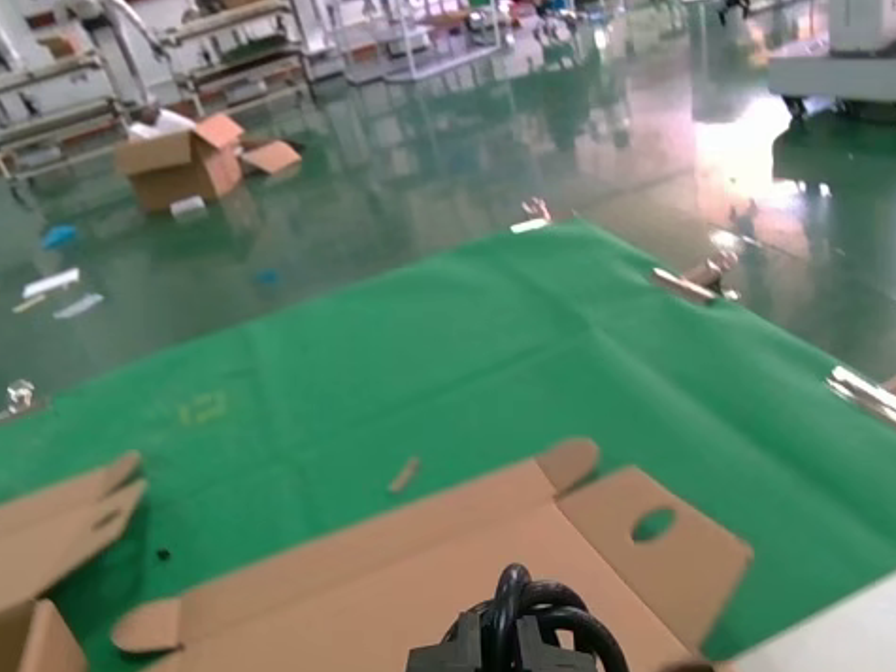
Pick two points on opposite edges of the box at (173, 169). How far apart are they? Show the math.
True span ≈ 62.9 cm
Edges: (131, 182), (238, 150)
Apparent span = sqrt((238 - 131)^2 + (182 - 150)^2) = 112 px
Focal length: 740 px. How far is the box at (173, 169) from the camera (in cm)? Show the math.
Depth = focal length * true span / apparent span = 740 * 62.9 / 112 = 415.6 cm
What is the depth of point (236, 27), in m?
6.34
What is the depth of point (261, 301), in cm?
294.0
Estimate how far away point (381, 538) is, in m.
0.46
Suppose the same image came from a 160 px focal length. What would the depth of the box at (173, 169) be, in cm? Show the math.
Depth = focal length * true span / apparent span = 160 * 62.9 / 112 = 89.9 cm
